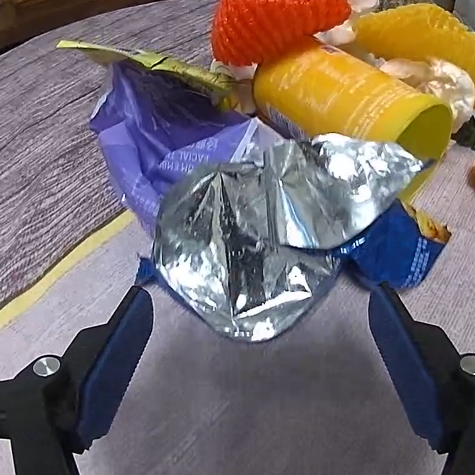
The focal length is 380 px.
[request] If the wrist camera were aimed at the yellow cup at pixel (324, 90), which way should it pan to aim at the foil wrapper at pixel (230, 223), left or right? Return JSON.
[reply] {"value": "left"}
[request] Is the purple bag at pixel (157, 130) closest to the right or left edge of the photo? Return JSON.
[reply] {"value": "left"}
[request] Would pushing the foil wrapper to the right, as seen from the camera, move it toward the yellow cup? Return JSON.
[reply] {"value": "yes"}
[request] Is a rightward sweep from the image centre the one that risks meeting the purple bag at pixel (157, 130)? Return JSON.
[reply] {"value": "no"}
